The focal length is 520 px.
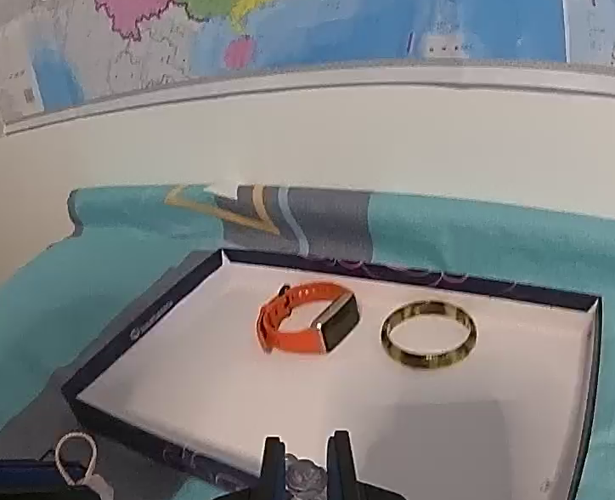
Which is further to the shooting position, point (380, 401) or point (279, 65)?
point (279, 65)

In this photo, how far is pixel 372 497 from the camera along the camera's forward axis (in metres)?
0.091

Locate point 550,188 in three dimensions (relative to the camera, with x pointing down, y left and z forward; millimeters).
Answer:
(-51, -182, 362)

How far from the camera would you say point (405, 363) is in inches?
12.05

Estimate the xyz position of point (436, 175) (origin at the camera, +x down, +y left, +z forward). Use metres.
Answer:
(-0.062, -0.103, 0.410)

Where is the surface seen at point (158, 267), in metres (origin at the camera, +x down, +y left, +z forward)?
(0.015, 0.146, 0.499)

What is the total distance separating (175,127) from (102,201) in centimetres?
15.8

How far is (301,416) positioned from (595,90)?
29.3 centimetres

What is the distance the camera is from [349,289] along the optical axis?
35.6 centimetres

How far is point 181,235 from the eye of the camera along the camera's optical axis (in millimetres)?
561

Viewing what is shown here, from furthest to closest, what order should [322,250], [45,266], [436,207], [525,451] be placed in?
[45,266]
[322,250]
[436,207]
[525,451]

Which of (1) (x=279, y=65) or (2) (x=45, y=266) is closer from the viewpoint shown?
(1) (x=279, y=65)

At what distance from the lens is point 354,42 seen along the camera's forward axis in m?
0.391

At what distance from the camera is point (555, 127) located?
1.117 ft

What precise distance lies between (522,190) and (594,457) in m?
0.216

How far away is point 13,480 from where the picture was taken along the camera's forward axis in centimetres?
17.0

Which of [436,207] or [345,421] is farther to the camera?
[436,207]

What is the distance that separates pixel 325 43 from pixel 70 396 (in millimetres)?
325

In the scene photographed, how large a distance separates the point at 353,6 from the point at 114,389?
1.091 feet

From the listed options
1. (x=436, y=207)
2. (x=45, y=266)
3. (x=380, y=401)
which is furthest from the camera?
(x=45, y=266)

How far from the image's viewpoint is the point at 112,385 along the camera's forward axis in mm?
327

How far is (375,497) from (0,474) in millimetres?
163

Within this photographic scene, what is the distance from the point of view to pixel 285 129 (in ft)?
1.525
